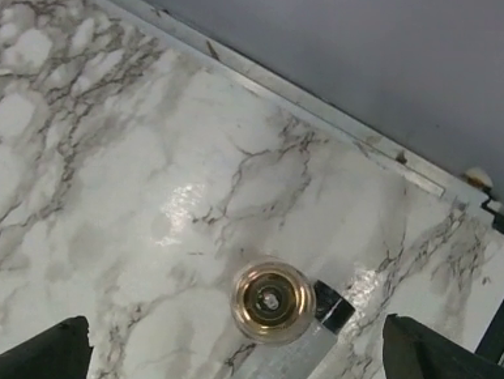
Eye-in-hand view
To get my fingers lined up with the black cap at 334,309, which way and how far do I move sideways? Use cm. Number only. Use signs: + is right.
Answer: +5.0
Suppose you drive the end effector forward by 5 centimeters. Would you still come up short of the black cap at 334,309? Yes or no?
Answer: Yes
